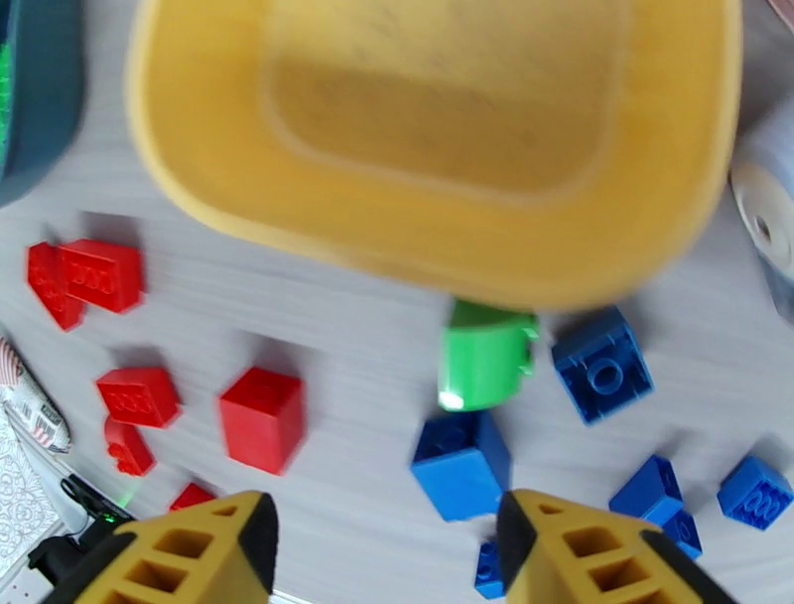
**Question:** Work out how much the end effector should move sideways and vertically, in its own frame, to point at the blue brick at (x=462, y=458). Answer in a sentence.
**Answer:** You'd move 2.4 centimeters right and 3.7 centimeters down.

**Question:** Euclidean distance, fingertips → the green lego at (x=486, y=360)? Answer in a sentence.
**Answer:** It measures 6.5 centimeters.

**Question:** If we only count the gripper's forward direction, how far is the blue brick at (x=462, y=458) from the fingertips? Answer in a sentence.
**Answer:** I'd say 5.1 centimeters.

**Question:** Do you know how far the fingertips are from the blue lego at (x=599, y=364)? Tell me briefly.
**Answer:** Something like 9.0 centimeters.

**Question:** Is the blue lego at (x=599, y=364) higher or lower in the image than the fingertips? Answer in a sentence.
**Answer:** In the image, the blue lego at (x=599, y=364) appears higher than the fingertips.

